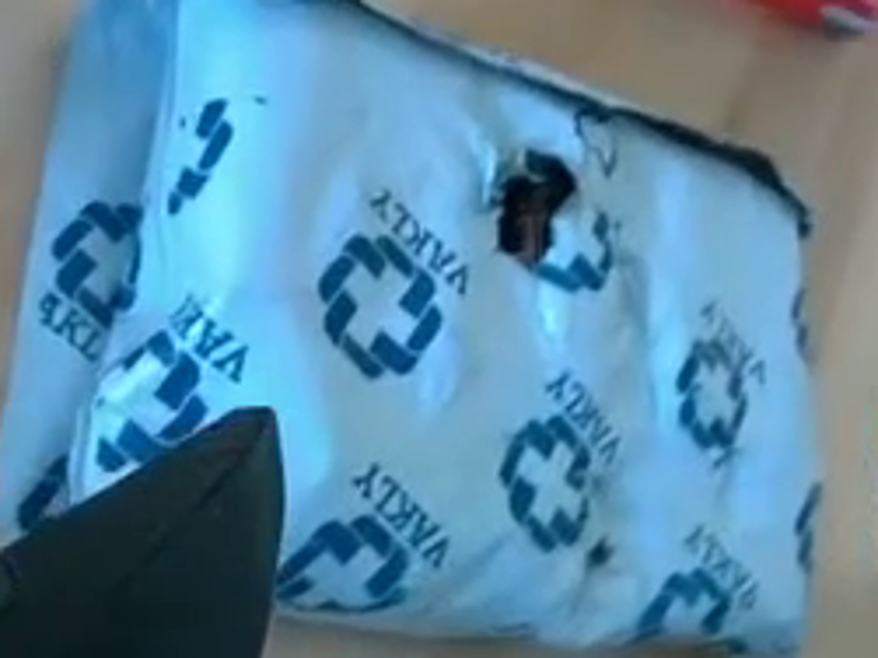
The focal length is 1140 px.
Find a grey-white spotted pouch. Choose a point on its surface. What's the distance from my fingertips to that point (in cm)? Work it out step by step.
Where the fingertips would meet: pixel (586, 464), depth ~ 11.0 cm
Grey-white spotted pouch: pixel (400, 411), depth ~ 20.5 cm
Ahead = object depth - fingertip depth = 20.5 - 11.0 = 9.5 cm
Right of the fingertips ~ -2.5 cm
Down from the fingertips ~ 0.7 cm
Total distance = sqrt(ahead**2 + right**2 + down**2) = sqrt(9.5**2 + (-2.5)**2 + 0.7**2) = 9.8 cm
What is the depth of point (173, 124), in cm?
21.1
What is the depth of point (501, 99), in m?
0.237
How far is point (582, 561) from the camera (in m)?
0.230
